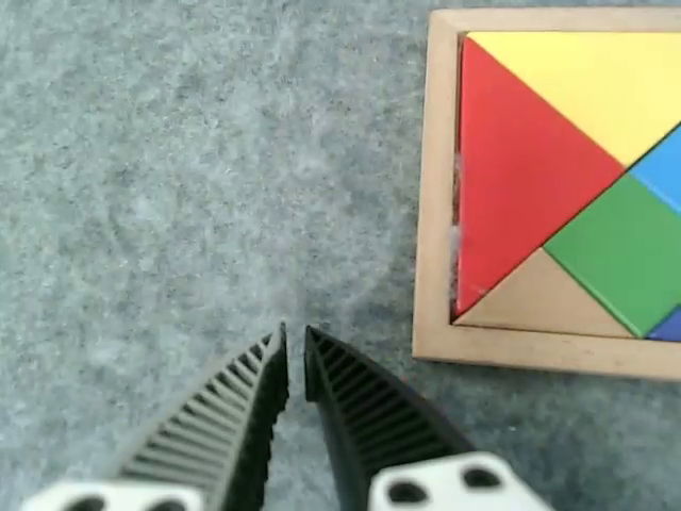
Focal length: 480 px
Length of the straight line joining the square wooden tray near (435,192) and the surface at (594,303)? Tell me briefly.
My estimate is 0.053 meters.
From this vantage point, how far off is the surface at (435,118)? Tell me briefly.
Around 0.149 meters.
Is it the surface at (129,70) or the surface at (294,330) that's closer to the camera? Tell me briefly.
The surface at (294,330) is the nearer one.
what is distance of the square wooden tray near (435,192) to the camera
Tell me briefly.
About 0.145 meters from the camera.
